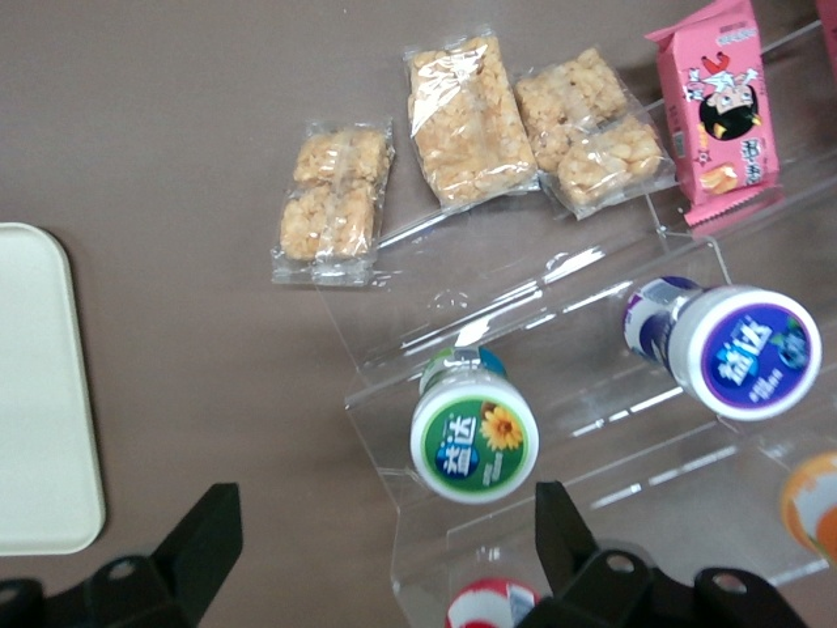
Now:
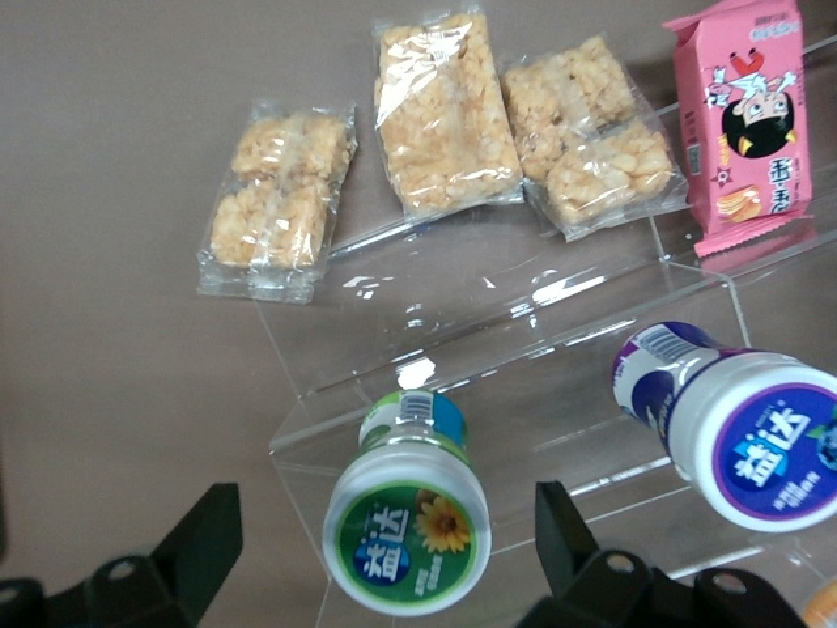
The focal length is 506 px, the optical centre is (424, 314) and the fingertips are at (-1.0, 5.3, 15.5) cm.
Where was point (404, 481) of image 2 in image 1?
[470, 397]
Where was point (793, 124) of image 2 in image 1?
[757, 111]
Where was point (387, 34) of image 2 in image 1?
[416, 58]
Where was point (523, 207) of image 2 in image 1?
[539, 195]
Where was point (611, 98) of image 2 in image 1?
[607, 99]
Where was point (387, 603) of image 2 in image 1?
[462, 494]
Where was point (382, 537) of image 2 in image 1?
[456, 440]
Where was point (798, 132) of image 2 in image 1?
[762, 117]
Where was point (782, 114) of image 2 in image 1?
[748, 103]
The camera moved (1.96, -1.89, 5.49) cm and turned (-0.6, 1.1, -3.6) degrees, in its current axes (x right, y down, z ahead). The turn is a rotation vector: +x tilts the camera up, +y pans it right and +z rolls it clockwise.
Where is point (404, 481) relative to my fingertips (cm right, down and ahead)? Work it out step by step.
Match in image 1: (470, 397)
Lens distortion: small
Without the rotation = (470, 397) rotated by (0.6, -1.1, 3.6) degrees = (455, 394)
Shift in y = 394 - 481 = -87 px
Pixels from centre = 394 - 314 = 80 px
Depth = (focal length * move down - pixels from centre * move ahead) / shift = (506 * (-1.89) - 80 * 5.49) / (-87) = (-956.34 - 439.2) / (-87) = -1395.54 / (-87) = 16.0 cm
Right of the camera = (x - centre x) * depth / focal length = (404 - 424) * 16.0 / 506 = -0.6 cm
Down from the camera = (y - centre y) * depth / focal length = (481 - 314) * 16.0 / 506 = 5.3 cm
Offset = (right, down, depth) - fingertips = (-0.6, 5.3, 16.0) - (-1.0, 5.3, 15.5) = (0.4, 0.0, 0.5) cm
Is that point where the fingertips would close? maybe
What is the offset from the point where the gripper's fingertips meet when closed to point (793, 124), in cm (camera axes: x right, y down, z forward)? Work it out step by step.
Match in image 1: (757, 111)
Lens distortion: small
Without the rotation = (757, 111) rotated by (0.6, -1.1, 3.6) degrees = (757, 128)
Shift in x = 757 - 793 = -36 px
Pixels from centre = 757 - 424 = 333 px
Depth = (focal length * move right - pixels from centre * move ahead) / shift = (506 * 1.96 - 333 * 5.49) / (-36) = (991.76 - 1828.17) / (-36) = -836.41 / (-36) = 23.2 cm
Right of the camera: about 17.1 cm
Down from the camera: about -8.9 cm
Offset = (right, down, depth) - fingertips = (17.1, -8.9, 23.2) - (-1.0, 5.3, 15.5) = (18.1, -14.2, 7.7) cm
Is that point where the fingertips would close? no
